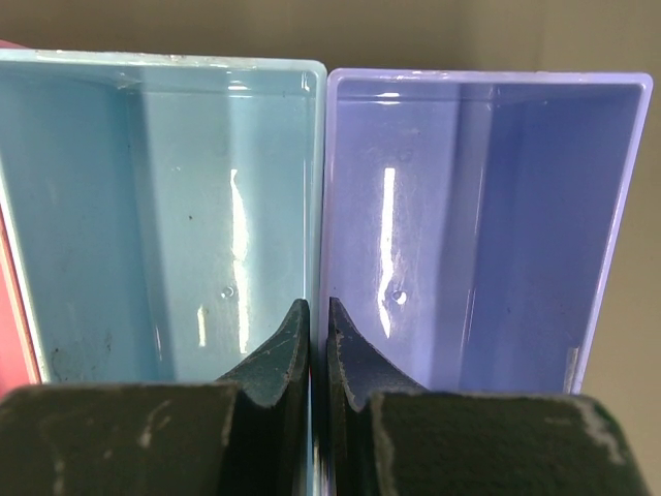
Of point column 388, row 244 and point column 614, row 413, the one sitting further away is point column 614, row 413.
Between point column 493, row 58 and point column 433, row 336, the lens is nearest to point column 493, row 58.
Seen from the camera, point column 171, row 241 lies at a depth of 17cm.
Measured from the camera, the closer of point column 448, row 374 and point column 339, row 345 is point column 339, row 345.
